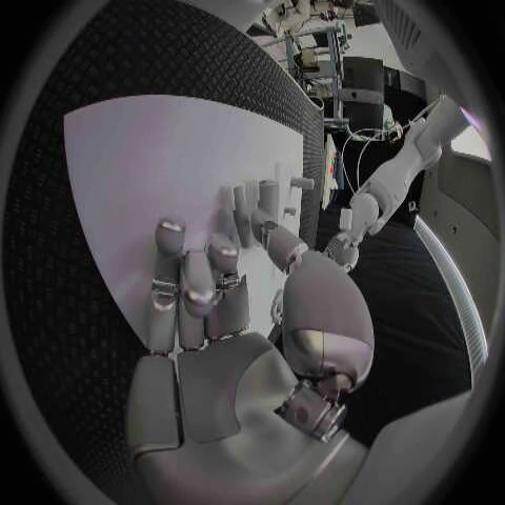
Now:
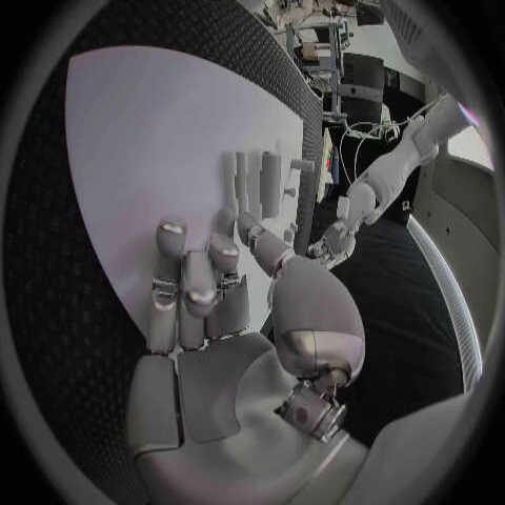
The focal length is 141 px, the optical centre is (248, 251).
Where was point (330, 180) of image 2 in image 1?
[335, 185]
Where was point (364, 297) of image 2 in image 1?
[371, 303]
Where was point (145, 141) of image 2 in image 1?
[149, 192]
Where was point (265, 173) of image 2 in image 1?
[263, 201]
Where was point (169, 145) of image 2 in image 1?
[171, 192]
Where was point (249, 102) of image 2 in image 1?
[247, 132]
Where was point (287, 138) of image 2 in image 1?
[287, 158]
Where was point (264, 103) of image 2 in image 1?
[262, 129]
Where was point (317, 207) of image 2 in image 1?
[322, 215]
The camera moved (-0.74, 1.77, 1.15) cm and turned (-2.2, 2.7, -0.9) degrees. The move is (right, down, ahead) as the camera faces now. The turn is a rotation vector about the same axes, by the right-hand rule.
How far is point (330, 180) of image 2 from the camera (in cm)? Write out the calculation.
Match in image 1: (335, 185)
Lens distortion: too large to triangulate
Depth by eye ≈ 130.9 cm
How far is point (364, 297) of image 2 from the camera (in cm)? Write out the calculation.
Match in image 1: (371, 303)
Lens distortion: too large to triangulate
Depth by eye ≈ 91.6 cm
